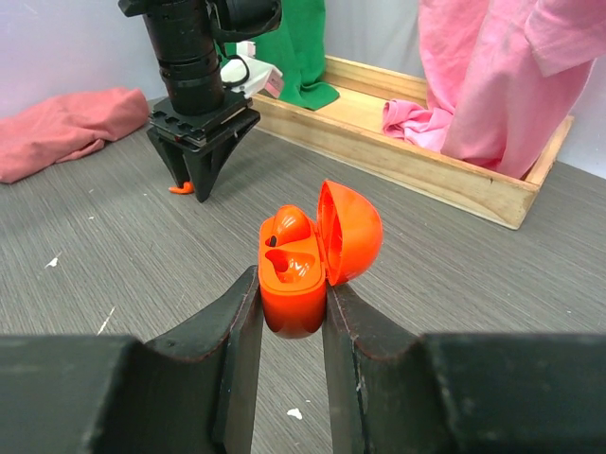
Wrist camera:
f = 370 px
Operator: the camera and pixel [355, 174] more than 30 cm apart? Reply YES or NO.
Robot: YES.
